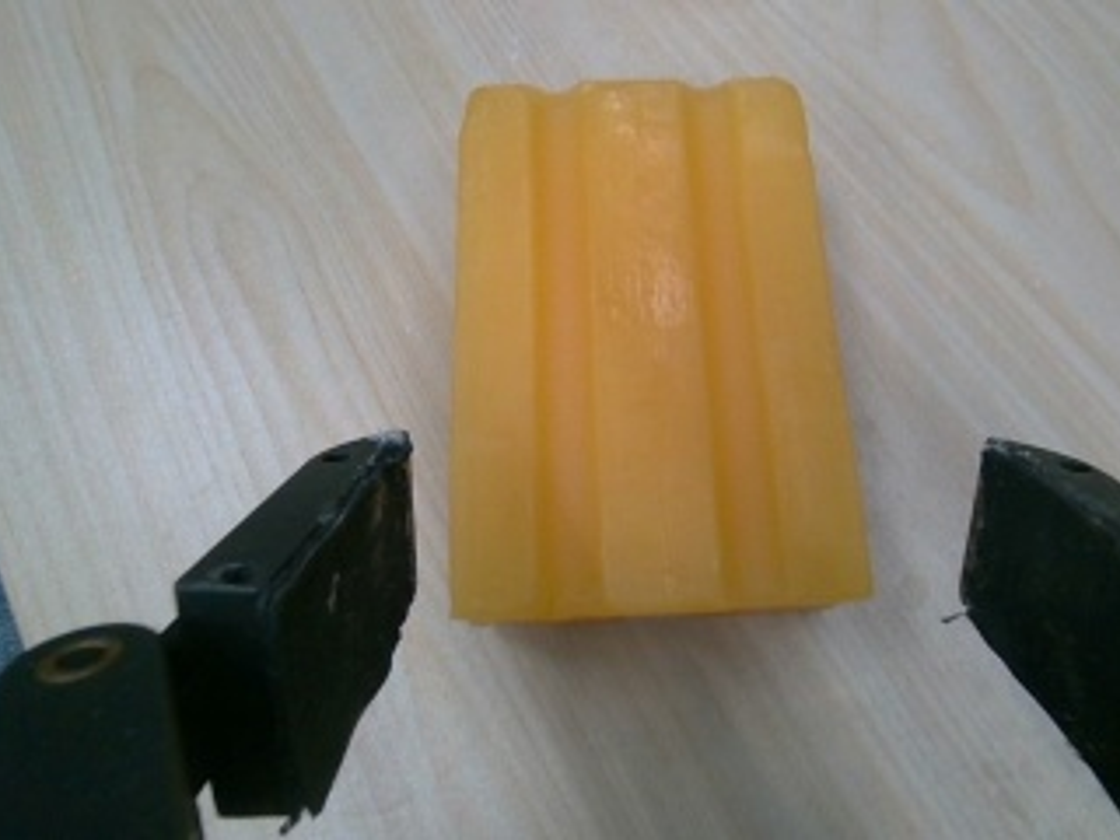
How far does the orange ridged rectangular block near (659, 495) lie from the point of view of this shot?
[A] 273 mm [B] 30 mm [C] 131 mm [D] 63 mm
C
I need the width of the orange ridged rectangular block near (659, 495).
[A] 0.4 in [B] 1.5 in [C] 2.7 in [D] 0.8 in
C
